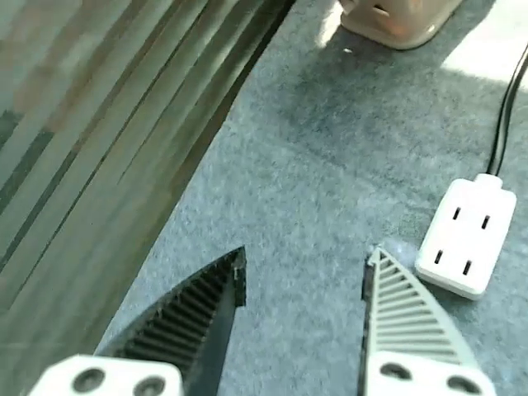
Measured along its longest side, the outlet block at 464,238 is about 59mm.
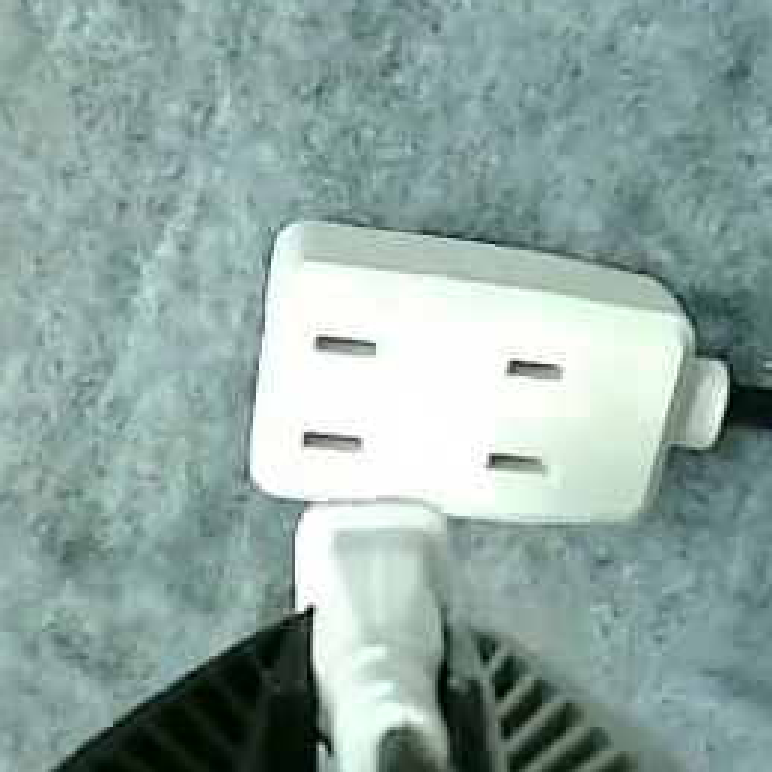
Measured along its longest side, the white four-slot outlet socket at 475,377 is about 58mm.
